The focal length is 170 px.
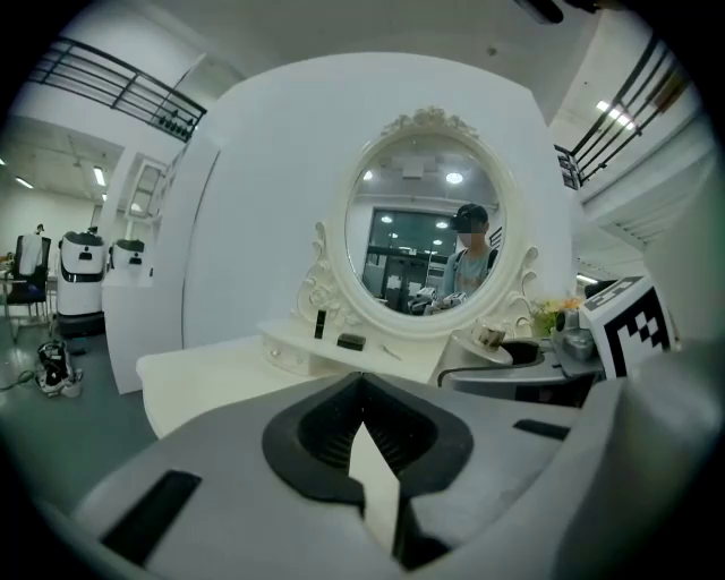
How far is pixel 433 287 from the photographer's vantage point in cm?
42.9

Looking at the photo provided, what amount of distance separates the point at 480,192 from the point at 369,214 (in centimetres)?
33.0

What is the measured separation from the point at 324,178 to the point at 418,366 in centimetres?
65.9

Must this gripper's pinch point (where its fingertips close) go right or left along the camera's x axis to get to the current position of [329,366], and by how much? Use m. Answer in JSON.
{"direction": "left", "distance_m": 0.093}

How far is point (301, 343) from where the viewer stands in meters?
0.378

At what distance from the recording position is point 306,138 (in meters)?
0.593

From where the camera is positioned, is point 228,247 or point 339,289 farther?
point 228,247

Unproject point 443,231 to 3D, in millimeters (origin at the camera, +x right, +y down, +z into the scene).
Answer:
(228, -157, 427)

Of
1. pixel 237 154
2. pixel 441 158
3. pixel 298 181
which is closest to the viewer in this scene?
pixel 441 158

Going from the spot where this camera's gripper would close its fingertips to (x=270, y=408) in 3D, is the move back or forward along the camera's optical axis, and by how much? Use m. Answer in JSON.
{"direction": "back", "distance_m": 0.048}

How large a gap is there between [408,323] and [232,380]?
42.7 cm

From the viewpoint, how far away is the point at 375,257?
487mm

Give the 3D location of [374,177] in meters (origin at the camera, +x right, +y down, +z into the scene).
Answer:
(0.046, -0.358, 0.490)

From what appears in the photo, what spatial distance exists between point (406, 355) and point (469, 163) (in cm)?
57.5

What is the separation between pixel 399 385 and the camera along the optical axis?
86 mm

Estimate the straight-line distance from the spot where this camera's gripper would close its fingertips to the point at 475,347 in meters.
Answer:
0.102

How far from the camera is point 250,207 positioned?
674 mm

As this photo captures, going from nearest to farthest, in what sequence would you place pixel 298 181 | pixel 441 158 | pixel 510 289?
pixel 510 289 → pixel 441 158 → pixel 298 181

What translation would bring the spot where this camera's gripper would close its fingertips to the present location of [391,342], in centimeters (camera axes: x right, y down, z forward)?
(7.3, 8.5, 31.3)

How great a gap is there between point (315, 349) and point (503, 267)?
48.2cm

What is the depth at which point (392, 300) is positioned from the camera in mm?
460

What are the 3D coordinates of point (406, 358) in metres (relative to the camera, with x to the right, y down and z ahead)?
(0.110, 0.167, 0.384)

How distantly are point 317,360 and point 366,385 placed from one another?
1.176 feet

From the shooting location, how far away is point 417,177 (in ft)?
1.474

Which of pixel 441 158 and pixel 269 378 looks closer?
pixel 269 378

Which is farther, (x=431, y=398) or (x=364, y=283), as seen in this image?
(x=364, y=283)

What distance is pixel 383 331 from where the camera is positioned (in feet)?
1.421
